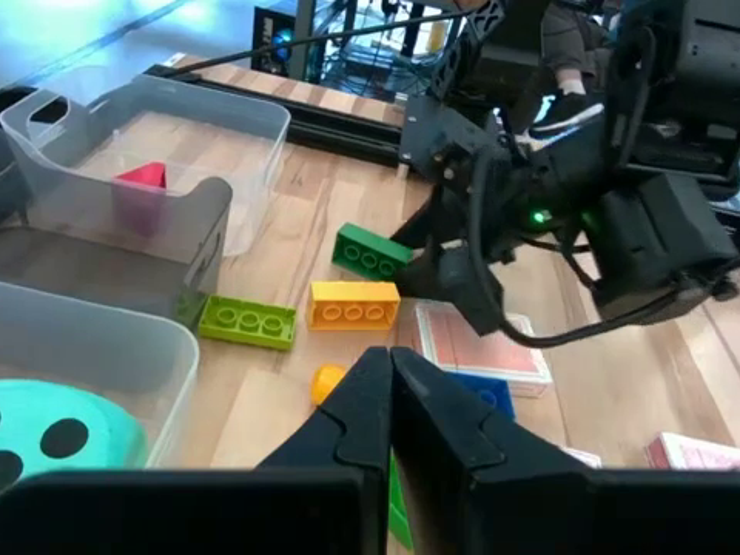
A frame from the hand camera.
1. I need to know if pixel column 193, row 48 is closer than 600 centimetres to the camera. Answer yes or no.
yes
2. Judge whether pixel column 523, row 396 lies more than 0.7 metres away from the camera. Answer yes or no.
no
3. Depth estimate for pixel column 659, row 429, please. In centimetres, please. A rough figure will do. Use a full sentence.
The depth of pixel column 659, row 429 is 36 centimetres.
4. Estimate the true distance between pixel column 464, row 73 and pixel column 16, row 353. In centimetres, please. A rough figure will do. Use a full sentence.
distance from pixel column 464, row 73 to pixel column 16, row 353 is roughly 45 centimetres
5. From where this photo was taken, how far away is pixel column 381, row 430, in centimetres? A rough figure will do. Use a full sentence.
The range from the camera to pixel column 381, row 430 is 7 centimetres.
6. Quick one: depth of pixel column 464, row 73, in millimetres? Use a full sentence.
Pixel column 464, row 73 appears at a camera distance of 501 millimetres.
